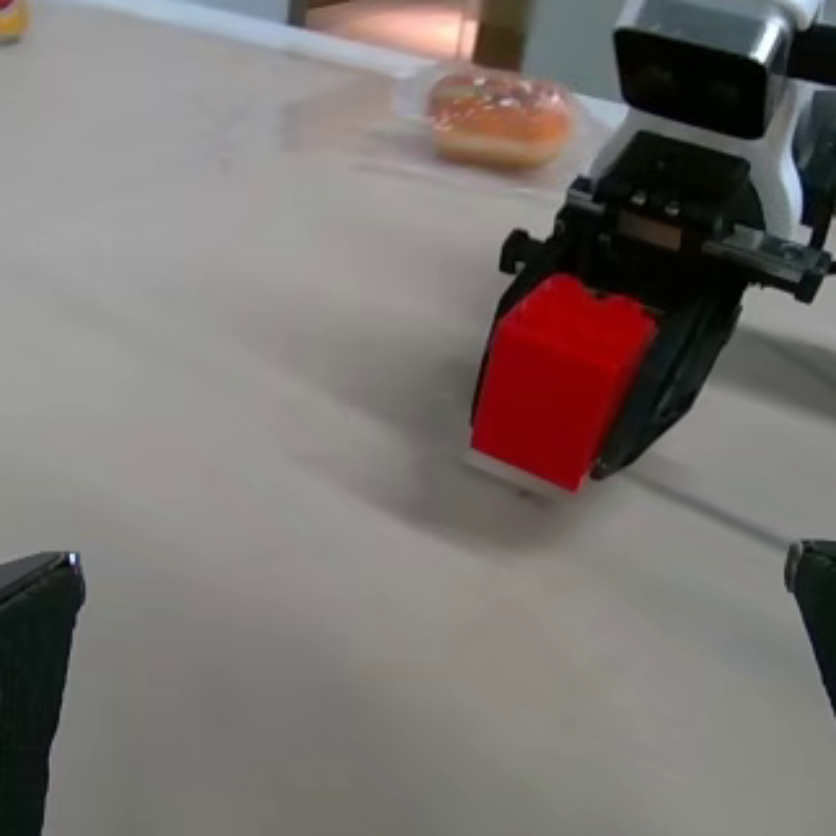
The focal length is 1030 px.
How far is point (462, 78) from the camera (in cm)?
54.0
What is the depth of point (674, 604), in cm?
24.9
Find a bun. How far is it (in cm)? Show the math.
Pixel: (490, 117)
Opposite edges: (427, 113), (571, 129)
Span in pixels = √((571 − 427)² + (129 − 113)²) = 145 px
Real span ≈ 7.7 cm
Depth = focal length × real span / span in pixels = 1030 × 7.7 / 145 = 54.7 cm
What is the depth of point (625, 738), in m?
0.210
